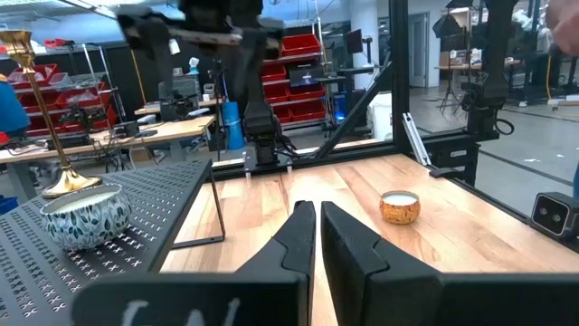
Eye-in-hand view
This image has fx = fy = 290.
Find the distance between the surface at x=209, y=254 and the camera. Answer in centimetres. Use a full sentence. -> The surface at x=209, y=254 sits 44 cm from the camera.
Let me know the depth of the surface at x=527, y=192. Answer in centimetres. Use a full sentence. -> The range from the camera to the surface at x=527, y=192 is 198 cm.
Estimate the real-world distance between the surface at x=527, y=192 and the surface at x=109, y=62. Answer in centimetres. Use a full sentence. -> In the real scene, the surface at x=527, y=192 and the surface at x=109, y=62 are separated by 484 cm, point to point.
